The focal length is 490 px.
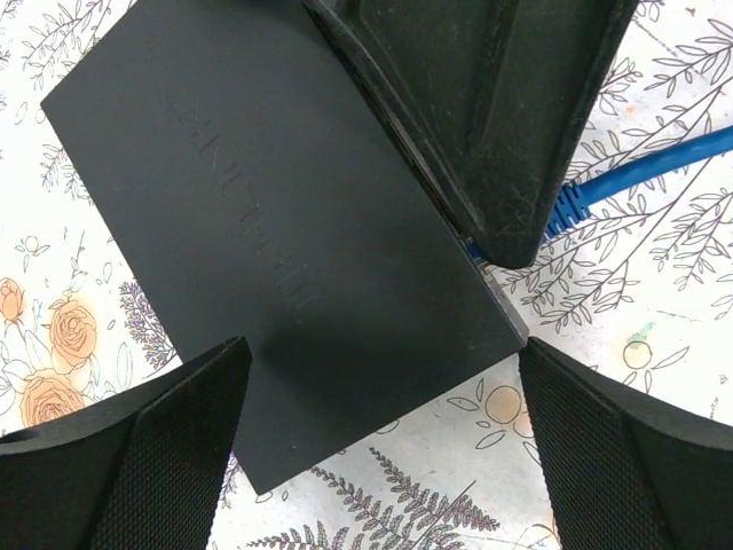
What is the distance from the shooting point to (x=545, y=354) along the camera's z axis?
124 millimetres

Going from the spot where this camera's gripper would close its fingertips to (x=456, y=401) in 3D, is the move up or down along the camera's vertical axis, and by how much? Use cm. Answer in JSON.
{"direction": "down", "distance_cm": 2.2}

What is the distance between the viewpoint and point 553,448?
0.116m

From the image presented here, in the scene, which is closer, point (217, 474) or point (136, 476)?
point (136, 476)

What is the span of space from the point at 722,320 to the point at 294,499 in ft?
0.509

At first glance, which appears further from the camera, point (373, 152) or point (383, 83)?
point (373, 152)

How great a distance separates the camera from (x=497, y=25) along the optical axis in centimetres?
10.3

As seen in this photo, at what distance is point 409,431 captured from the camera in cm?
16.8

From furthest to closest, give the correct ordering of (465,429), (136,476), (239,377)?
(465,429) → (239,377) → (136,476)

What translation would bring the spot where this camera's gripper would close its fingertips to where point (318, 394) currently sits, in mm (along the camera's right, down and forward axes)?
(-20, 16, 1)

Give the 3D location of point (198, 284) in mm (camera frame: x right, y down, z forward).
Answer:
(-55, 3, 164)

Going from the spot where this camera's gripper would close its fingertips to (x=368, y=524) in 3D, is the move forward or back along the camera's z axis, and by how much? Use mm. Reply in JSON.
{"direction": "forward", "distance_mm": 26}

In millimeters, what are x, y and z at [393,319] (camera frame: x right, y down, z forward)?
(8, 13, 142)

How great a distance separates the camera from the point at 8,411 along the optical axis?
236 millimetres

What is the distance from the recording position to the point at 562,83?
104mm

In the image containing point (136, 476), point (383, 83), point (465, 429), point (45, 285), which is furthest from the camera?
point (45, 285)

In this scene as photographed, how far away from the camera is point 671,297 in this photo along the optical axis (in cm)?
13.8

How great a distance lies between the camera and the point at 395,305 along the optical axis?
0.141 m

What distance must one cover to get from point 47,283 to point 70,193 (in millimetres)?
42

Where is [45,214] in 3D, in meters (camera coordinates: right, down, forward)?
(-0.139, -0.026, 0.220)

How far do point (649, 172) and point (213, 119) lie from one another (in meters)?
0.133

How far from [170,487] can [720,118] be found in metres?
0.165

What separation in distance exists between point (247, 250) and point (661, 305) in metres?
0.126

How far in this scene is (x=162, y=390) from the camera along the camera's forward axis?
0.329ft

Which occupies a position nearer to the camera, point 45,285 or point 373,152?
point 373,152

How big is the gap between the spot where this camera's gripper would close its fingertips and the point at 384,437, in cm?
4.3

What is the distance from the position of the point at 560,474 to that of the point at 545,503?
0.051 meters
